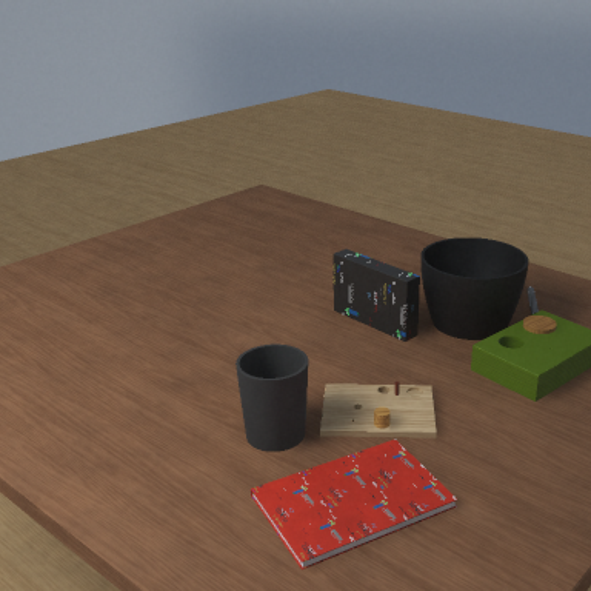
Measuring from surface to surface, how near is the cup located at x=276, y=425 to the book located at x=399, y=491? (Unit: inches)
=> 2.2 inches
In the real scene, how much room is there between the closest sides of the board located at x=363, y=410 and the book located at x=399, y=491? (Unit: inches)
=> 0.7 inches
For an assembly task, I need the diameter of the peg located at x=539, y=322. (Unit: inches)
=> 1.9 inches
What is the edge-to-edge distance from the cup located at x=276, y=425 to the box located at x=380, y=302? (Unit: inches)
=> 9.7 inches
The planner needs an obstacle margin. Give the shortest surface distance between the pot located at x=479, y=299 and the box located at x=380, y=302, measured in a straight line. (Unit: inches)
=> 0.6 inches
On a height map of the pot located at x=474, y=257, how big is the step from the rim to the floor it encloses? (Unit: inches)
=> 4.1 inches
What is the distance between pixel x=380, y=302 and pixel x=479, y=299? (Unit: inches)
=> 5.9 inches
